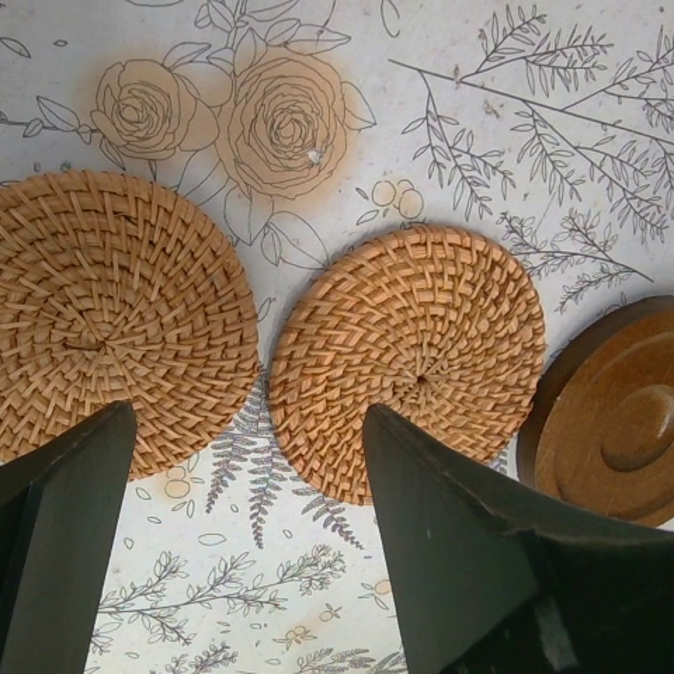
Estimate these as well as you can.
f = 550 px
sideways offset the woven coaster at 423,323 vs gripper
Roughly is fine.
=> 6 cm to the right.
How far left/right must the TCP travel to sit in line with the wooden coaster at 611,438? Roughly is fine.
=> 15 cm to the right.
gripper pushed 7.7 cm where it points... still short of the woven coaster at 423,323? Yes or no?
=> No.
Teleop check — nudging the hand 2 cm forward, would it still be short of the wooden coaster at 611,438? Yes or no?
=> Yes.
